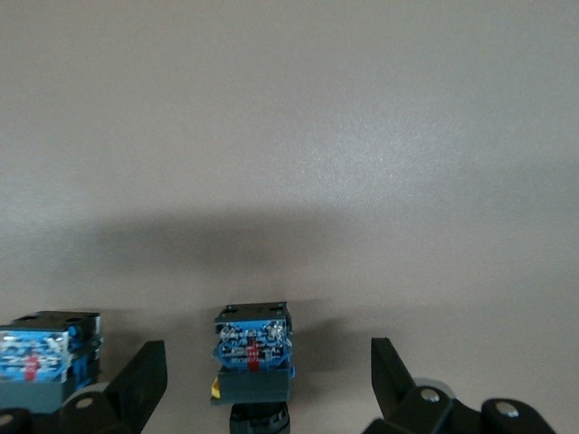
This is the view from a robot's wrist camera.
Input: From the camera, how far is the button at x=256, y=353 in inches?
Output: 6.4 inches
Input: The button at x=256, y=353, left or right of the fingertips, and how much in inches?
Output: left 0.2 inches
